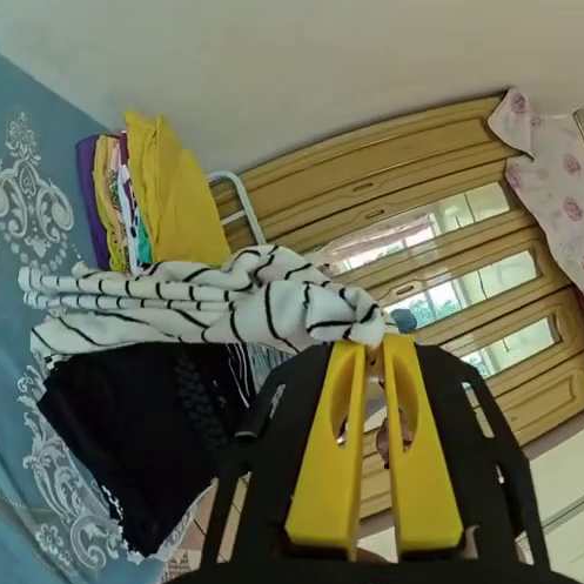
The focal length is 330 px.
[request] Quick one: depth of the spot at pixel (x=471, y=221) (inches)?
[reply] 59.5in.
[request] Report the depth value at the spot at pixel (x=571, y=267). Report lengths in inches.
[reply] 51.1in.
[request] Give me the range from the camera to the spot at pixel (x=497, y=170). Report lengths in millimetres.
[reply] 1467mm.
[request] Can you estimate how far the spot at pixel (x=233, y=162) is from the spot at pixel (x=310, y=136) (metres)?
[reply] 0.398m.
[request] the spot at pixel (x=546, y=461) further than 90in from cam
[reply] No.
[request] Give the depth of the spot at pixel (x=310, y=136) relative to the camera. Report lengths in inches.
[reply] 63.0in.
